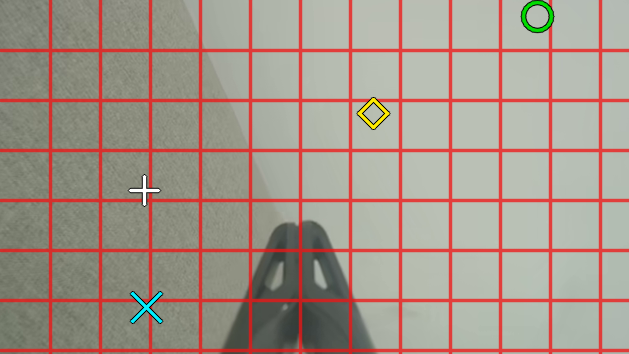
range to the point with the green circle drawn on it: 555 millimeters
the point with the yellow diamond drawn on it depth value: 646 millimeters
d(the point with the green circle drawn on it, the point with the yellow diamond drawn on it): 251 millimeters
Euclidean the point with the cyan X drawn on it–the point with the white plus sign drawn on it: 67 millimeters
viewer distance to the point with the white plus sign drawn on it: 243 millimeters
